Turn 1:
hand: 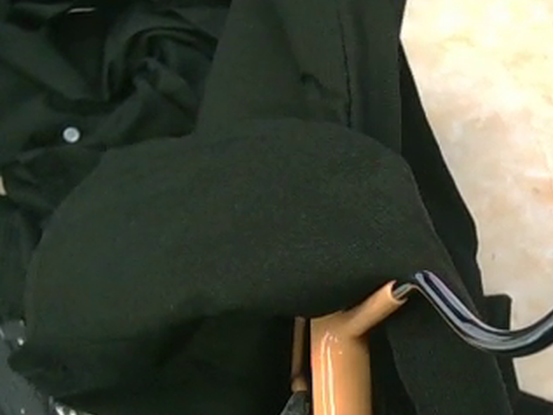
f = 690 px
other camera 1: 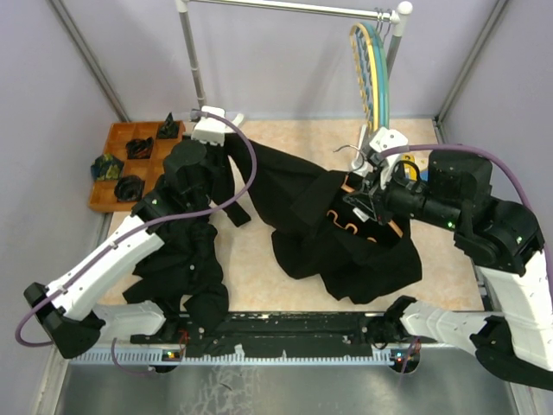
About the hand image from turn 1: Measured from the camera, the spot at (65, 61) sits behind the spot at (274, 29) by 18 inches.
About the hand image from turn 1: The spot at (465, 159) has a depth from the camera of 25 inches.
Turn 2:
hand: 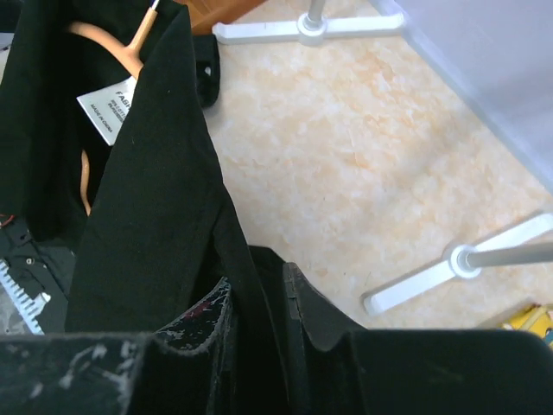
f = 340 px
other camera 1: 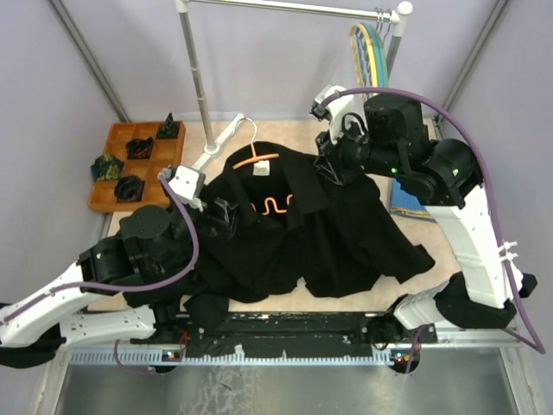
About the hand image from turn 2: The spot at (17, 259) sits 21 inches from the camera.
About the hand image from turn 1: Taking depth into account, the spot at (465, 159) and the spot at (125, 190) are 21 inches apart.
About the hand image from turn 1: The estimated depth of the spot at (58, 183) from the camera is 23 inches.
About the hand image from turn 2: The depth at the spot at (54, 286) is 21 inches.
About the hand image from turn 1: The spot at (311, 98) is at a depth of 6 inches.
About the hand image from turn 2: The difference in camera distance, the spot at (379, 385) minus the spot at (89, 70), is -6 inches.
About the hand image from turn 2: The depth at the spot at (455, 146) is 25 inches.
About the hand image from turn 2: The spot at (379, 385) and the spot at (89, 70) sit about 8 inches from each other.
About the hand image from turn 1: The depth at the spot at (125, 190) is 6 inches.
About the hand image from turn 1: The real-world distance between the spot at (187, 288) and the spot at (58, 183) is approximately 19 inches.
